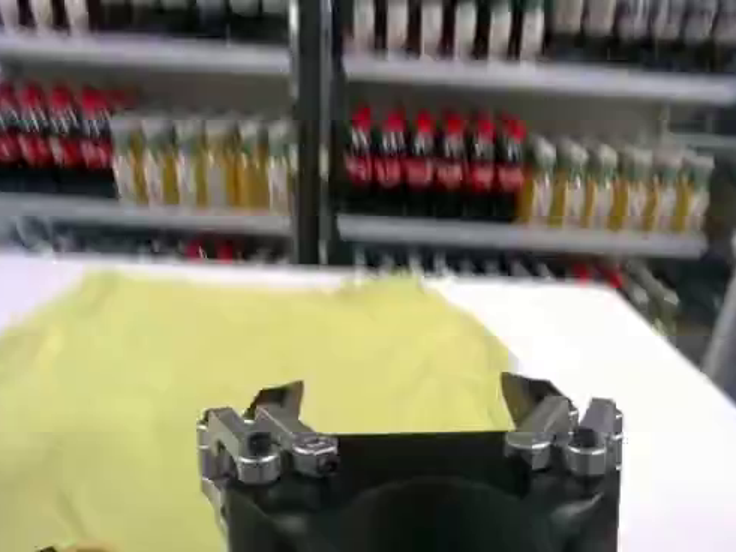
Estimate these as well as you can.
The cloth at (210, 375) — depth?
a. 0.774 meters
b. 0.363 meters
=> b
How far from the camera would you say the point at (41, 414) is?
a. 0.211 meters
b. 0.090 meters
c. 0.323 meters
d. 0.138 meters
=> c
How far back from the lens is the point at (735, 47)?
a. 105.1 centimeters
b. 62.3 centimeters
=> a
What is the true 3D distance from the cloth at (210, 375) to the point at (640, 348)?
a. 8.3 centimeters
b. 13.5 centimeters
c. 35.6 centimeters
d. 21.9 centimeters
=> c
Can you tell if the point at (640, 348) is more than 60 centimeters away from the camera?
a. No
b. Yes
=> a
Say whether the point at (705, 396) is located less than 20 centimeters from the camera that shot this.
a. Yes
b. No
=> b
